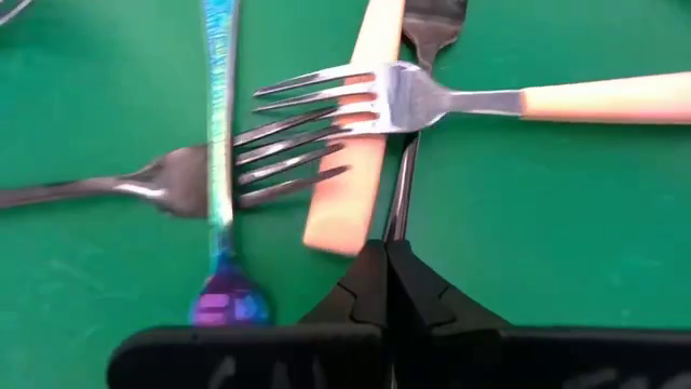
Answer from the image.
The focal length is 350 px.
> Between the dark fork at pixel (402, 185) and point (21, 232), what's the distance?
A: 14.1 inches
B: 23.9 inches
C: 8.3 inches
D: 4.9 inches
D
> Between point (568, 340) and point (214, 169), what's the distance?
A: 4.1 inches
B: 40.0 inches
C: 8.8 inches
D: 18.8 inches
A
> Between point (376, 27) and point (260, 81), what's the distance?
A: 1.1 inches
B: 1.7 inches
B
